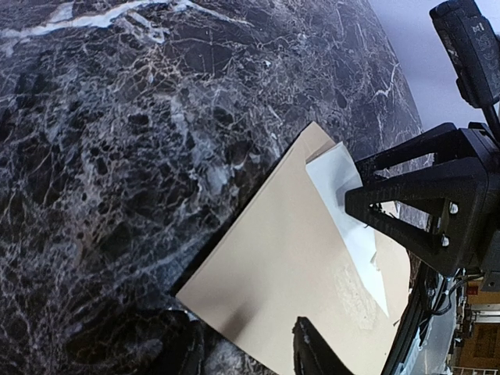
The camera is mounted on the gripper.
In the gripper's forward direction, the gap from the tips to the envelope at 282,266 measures 3.4 centimeters.
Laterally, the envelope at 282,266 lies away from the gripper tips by 1.6 centimeters right.
